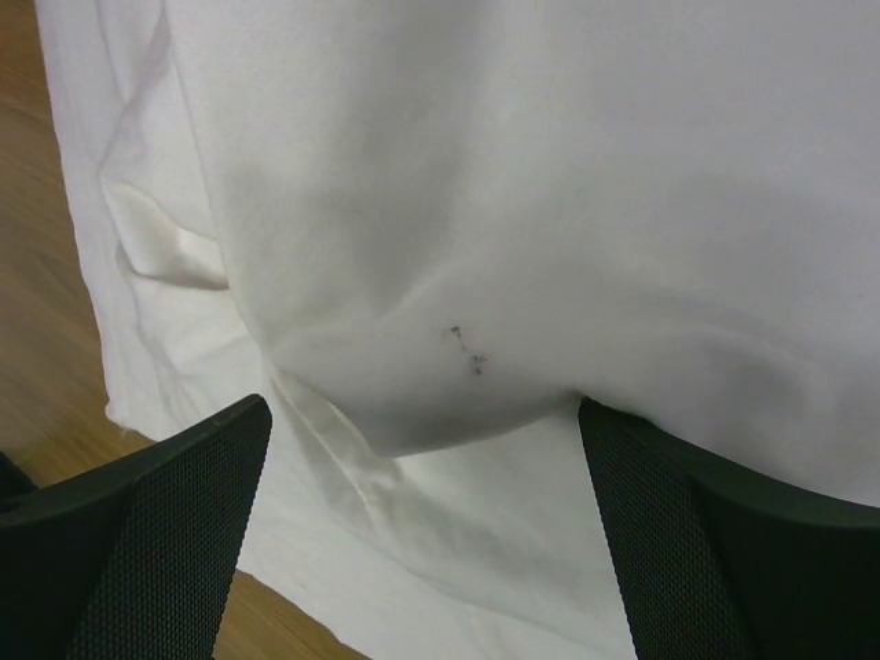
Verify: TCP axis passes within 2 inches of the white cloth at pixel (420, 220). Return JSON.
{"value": true}
